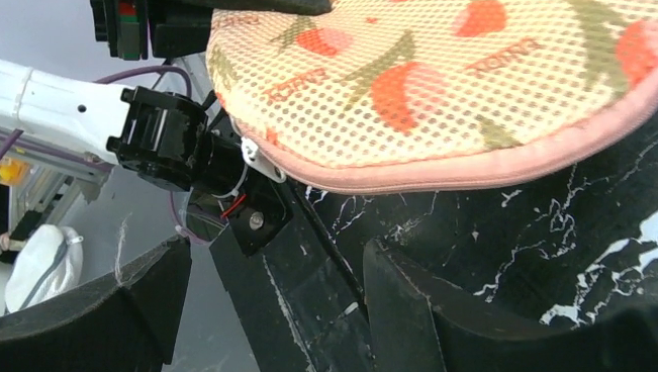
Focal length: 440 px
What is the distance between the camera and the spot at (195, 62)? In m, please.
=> 0.642m
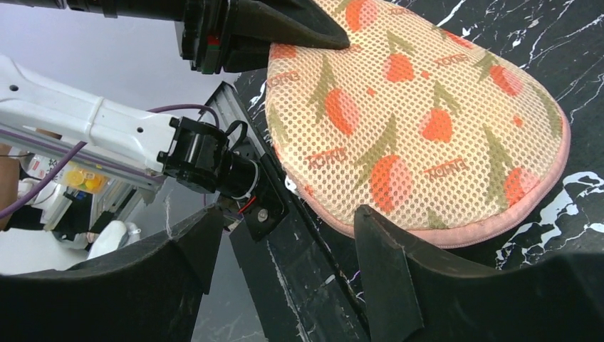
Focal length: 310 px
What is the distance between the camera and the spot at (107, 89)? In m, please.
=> 0.595m
